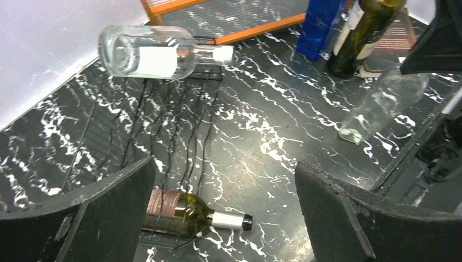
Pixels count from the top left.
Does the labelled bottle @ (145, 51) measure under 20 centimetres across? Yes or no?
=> Yes
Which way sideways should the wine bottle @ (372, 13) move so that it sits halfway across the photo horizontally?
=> Left
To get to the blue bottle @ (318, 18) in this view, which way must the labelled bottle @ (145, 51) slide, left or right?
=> Right
